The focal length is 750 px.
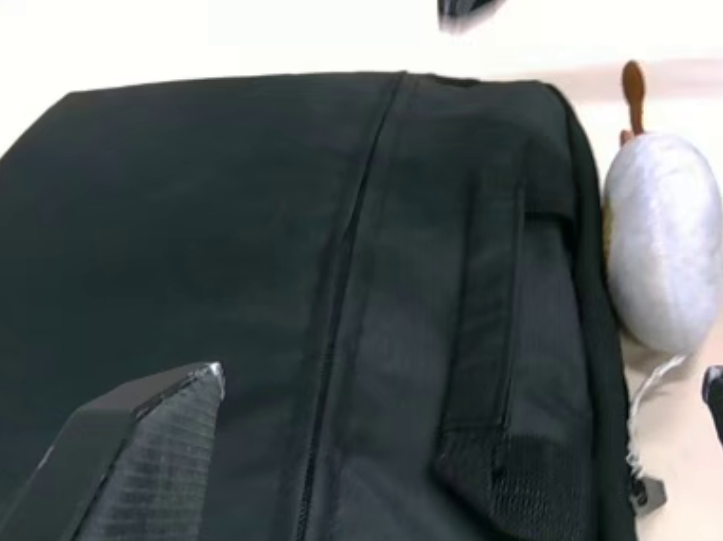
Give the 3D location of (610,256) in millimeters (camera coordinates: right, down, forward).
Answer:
(94, -5, 279)

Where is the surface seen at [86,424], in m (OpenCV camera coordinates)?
(-0.028, 0.015, 0.075)

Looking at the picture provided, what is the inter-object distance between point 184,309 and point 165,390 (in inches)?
8.31

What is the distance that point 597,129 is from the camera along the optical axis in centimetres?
35.7

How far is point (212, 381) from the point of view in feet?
0.33

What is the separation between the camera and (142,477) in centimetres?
7.5

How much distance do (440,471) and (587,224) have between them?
0.13 meters

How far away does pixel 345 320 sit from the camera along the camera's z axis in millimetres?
276

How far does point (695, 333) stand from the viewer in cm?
25.1

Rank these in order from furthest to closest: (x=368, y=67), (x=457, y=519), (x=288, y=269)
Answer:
(x=368, y=67) → (x=288, y=269) → (x=457, y=519)

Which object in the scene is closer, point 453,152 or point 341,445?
point 341,445

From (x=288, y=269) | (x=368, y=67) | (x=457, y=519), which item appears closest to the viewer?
(x=457, y=519)

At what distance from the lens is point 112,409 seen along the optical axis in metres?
0.08

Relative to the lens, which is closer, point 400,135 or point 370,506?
point 370,506

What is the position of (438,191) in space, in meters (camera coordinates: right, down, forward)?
(0.033, -0.034, 0.327)

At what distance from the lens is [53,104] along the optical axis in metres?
0.45

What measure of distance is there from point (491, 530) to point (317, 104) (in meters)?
0.26

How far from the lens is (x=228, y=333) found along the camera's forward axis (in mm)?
279

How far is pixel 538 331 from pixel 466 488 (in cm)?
6.8

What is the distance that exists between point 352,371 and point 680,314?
0.12 metres

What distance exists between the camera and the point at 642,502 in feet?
0.69

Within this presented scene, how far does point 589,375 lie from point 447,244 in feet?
0.27
